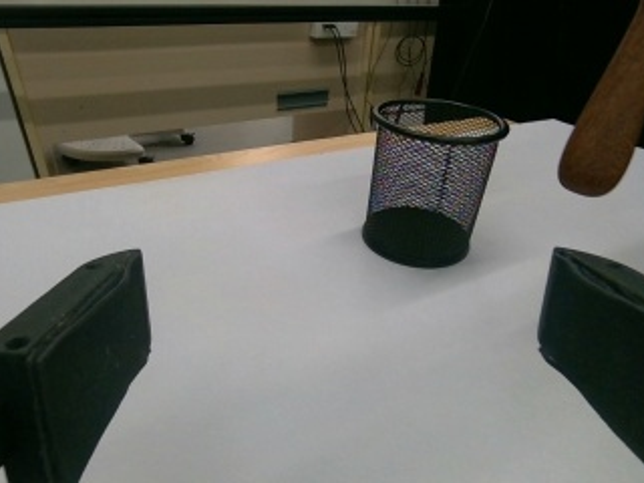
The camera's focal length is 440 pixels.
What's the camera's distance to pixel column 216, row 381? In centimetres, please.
Approximately 21.9 cm
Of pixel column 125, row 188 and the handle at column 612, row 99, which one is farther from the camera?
Pixel column 125, row 188
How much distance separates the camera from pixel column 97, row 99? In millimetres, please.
Approximately 1261 mm
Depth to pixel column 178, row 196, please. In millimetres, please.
Approximately 389 mm
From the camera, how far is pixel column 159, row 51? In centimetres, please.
Approximately 127.5 cm
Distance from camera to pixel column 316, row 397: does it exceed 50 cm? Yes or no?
No
